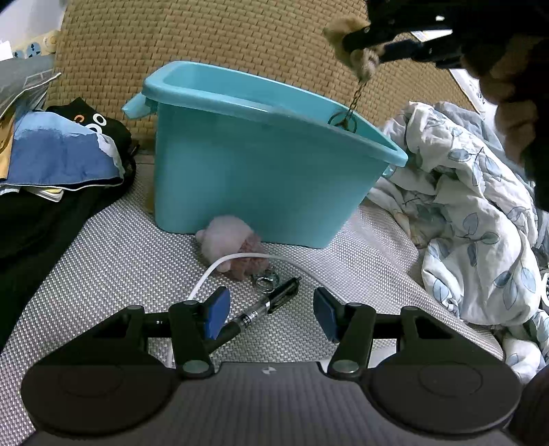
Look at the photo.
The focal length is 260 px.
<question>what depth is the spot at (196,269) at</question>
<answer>About 23.7 cm.</answer>
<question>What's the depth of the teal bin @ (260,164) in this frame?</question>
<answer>About 21.9 cm.</answer>
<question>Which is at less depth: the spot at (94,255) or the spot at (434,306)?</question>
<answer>The spot at (94,255).</answer>
